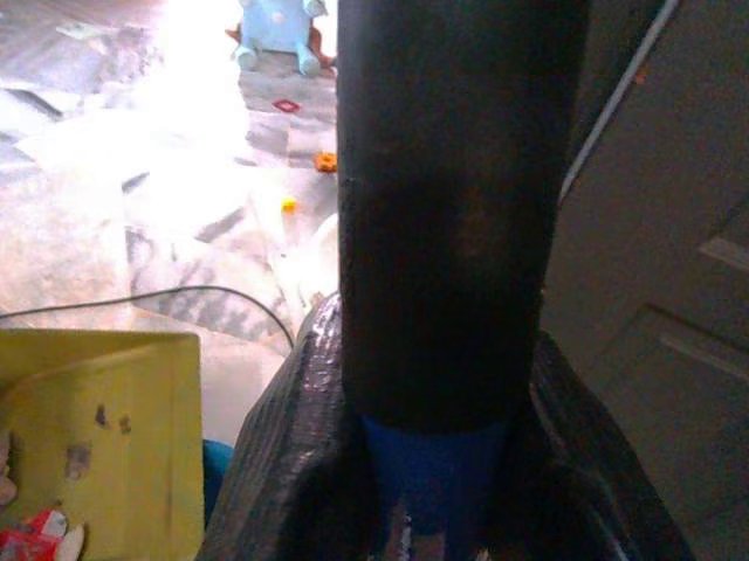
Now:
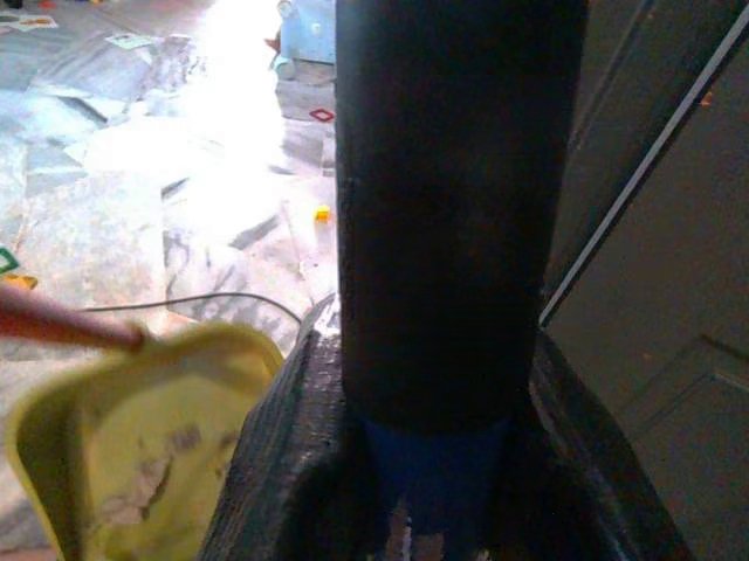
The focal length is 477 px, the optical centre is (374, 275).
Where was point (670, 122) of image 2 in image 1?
[607, 98]
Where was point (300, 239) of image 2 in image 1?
[267, 230]
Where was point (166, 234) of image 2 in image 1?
[129, 229]
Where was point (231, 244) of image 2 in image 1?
[196, 238]
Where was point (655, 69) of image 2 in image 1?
[590, 47]
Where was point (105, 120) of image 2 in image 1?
[59, 114]
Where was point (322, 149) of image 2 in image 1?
[287, 139]
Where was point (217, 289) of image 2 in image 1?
[183, 283]
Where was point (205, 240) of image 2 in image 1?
[170, 234]
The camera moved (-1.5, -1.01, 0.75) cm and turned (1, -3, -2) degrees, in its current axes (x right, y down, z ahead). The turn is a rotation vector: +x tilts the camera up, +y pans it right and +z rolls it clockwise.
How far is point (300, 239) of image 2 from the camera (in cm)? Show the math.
Same point in image 1: (267, 230)
Lens distortion: small
Without the rotation = (267, 230) rotated by (-1, 3, 2) degrees = (295, 236)
Parallax in x = 295 - 300 = -5 px, too small to triangulate
Depth by eye ≈ 118.1 cm
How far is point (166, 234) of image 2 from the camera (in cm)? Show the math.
Same point in image 1: (129, 229)
Lens distortion: small
Without the rotation = (129, 229) rotated by (-1, 3, 2) degrees = (162, 231)
Parallax in x = 162 - 166 = -4 px, too small to triangulate
Depth by eye ≈ 110.8 cm
